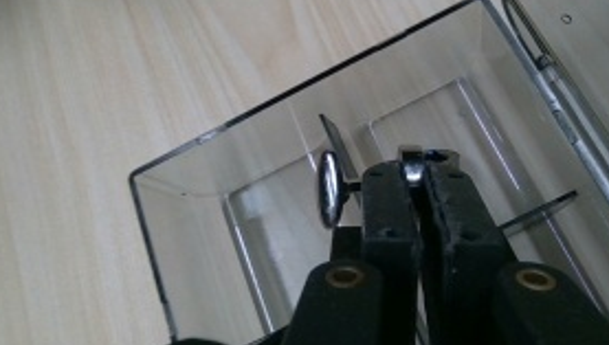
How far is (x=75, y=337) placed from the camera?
203 millimetres

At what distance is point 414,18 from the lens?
0.617 ft

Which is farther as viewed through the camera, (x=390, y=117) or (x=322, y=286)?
(x=390, y=117)

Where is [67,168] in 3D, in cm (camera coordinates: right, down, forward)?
(-10.4, -0.2, 22.6)

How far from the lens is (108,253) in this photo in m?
0.208

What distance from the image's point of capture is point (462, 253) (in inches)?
2.74

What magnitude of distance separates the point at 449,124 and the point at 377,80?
0.115 ft

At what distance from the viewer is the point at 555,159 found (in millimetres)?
156

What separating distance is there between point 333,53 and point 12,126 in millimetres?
159

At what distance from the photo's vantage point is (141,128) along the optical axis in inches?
8.61

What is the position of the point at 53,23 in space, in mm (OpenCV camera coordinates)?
(-124, -75, 253)

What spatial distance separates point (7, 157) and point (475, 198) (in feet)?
0.751

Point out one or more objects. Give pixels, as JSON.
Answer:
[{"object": "small metal screw", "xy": [330, 190]}]

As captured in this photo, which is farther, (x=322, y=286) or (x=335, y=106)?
(x=335, y=106)

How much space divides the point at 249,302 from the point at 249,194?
0.134ft

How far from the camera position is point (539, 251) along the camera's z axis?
0.151 meters

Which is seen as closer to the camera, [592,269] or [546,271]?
[546,271]

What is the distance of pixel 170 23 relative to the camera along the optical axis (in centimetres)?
22.9
